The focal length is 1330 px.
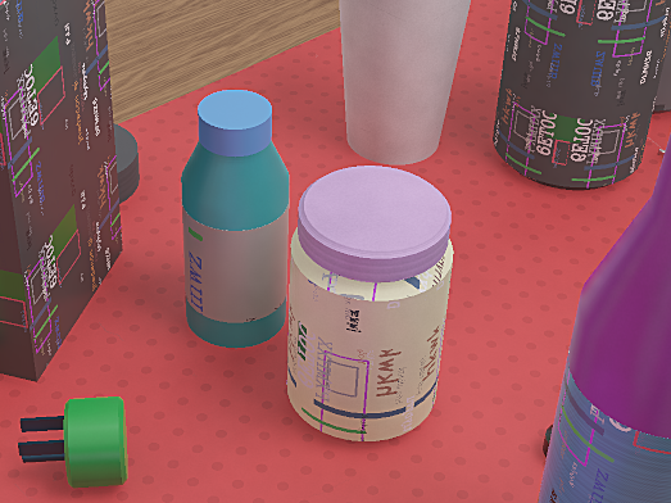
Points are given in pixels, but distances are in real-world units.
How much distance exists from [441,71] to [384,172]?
16.4 cm

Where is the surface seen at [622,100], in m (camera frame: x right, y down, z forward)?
(0.141, -0.074, 0.654)

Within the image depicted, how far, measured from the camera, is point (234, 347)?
586 millimetres

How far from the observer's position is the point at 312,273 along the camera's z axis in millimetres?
499

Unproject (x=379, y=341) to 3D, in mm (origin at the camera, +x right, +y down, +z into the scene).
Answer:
(17, 34, 504)

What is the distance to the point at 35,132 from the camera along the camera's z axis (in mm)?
512

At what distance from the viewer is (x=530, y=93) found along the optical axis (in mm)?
663

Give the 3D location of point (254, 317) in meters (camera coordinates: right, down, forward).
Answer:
(-0.035, 0.029, 0.578)

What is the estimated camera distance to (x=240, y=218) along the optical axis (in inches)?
21.34

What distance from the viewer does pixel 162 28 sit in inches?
92.84

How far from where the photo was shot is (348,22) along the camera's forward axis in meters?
0.660

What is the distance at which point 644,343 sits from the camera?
382 mm

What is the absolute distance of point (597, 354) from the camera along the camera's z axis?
0.395m
